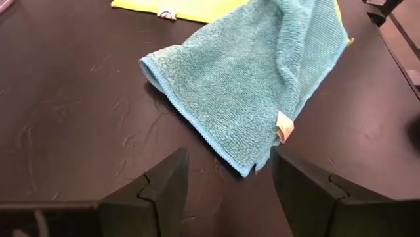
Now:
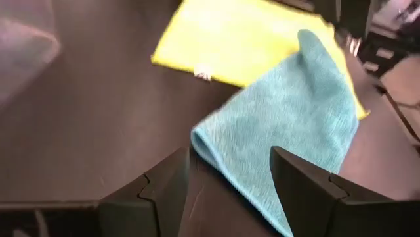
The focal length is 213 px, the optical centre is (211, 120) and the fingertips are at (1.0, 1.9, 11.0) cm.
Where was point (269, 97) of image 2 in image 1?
[234, 30]
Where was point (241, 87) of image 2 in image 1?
[208, 24]
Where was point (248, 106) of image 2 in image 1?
[207, 39]
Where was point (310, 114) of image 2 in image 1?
[275, 47]
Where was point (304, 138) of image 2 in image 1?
[267, 70]
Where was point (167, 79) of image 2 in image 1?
[131, 21]
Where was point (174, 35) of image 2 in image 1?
out of view
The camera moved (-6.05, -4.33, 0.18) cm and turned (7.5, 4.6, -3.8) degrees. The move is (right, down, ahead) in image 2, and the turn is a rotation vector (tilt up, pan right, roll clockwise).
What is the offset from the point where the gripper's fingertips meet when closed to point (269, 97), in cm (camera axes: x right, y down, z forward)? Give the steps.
In image 1: (234, 30)
Lens distortion: small
With the camera's turn undone = (234, 30) rotated by (-7.5, -4.6, 3.8) degrees = (221, 63)
Parallax in x = 221 - 269 = -48 px
Pixels from centre = 221 - 211 = 10 px
Depth = (focal length * move right - pixels from centre * move ahead) / parallax = (213 * (-6.05) - 10 * 0.18) / (-48) = (-1288.65 - 1.8) / (-48) = -1290.45 / (-48) = 26.9 cm
Right of the camera = (x - centre x) * depth / focal length = (269 - 211) * 26.9 / 213 = 7.3 cm
Down from the camera = (y - centre y) * depth / focal length = (97 - 120) * 26.9 / 213 = -2.9 cm
Offset = (right, down, depth) - fingertips = (7.3, -2.9, 26.9) - (1.0, 1.9, 11.0) = (6.3, -4.8, 15.9) cm
Between the fingers? no
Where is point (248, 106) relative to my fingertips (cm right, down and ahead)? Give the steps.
In image 1: (207, 39)
Lens distortion: small
With the camera's turn undone = (207, 39) rotated by (-7.5, -4.6, 3.8) degrees = (195, 69)
Parallax in x = 195 - 248 = -53 px
Pixels from centre = 195 - 211 = -16 px
Depth = (focal length * move right - pixels from centre * move ahead) / parallax = (213 * (-6.05) - (-16) * 0.18) / (-53) = (-1288.65 - (-2.88)) / (-53) = -1285.77 / (-53) = 24.3 cm
Right of the camera = (x - centre x) * depth / focal length = (248 - 211) * 24.3 / 213 = 4.2 cm
Down from the camera = (y - centre y) * depth / focal length = (106 - 120) * 24.3 / 213 = -1.6 cm
Offset = (right, down, depth) - fingertips = (4.2, -1.6, 24.3) - (1.0, 1.9, 11.0) = (3.2, -3.5, 13.3) cm
Between the fingers? no
